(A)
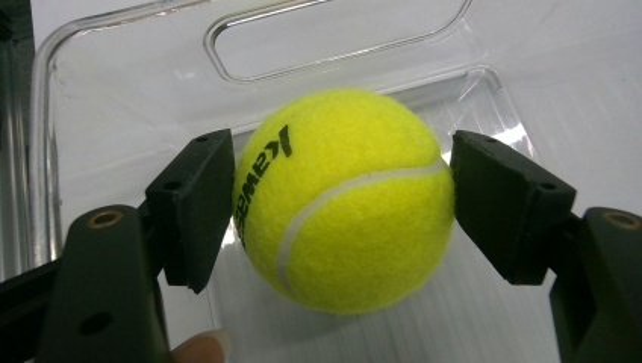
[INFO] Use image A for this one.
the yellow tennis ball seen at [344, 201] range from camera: 7 cm
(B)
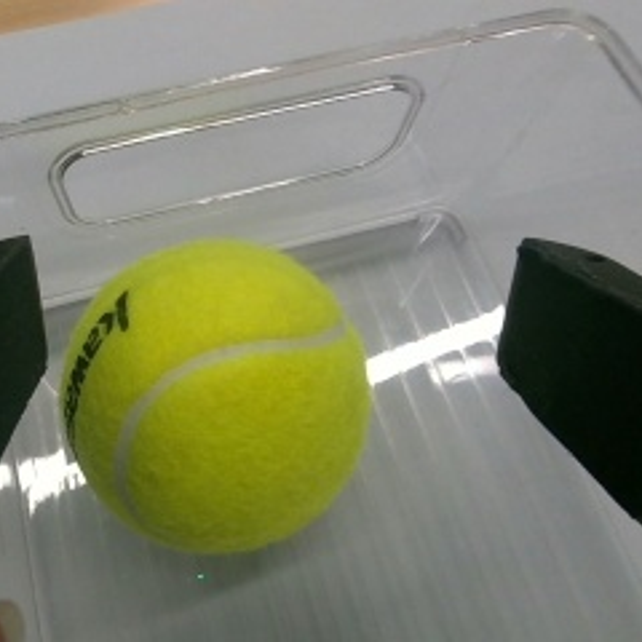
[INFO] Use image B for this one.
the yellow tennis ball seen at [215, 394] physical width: 6 cm
